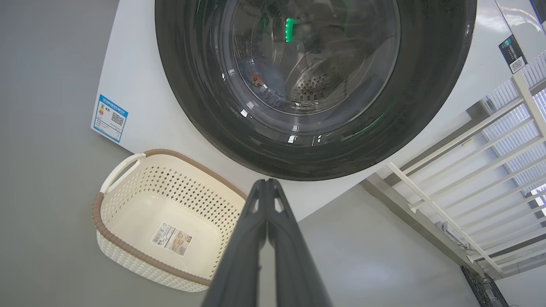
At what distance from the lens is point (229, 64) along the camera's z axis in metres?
0.384

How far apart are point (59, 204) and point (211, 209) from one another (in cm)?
30.0

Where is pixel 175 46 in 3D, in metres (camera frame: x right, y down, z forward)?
(-0.157, -0.167, 0.332)

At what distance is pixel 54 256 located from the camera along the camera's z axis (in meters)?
0.325

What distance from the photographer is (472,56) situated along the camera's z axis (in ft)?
1.022

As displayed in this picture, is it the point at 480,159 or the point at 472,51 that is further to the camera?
the point at 480,159

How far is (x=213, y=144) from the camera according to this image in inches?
16.60

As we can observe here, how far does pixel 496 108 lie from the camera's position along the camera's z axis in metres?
1.060

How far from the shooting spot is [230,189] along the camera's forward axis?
1.654 ft

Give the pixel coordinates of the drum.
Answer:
(317, 85)

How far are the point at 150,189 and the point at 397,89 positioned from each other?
0.554 m

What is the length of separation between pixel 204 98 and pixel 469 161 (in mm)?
1557

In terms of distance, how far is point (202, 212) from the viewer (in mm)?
535

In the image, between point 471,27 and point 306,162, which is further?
point 306,162

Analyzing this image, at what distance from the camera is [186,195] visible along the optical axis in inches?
20.37

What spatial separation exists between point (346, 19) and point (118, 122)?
0.513 metres

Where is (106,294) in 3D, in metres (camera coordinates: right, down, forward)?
(-0.282, 0.250, 0.336)

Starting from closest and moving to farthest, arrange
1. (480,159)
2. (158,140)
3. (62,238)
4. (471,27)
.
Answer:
(471,27) < (62,238) < (158,140) < (480,159)
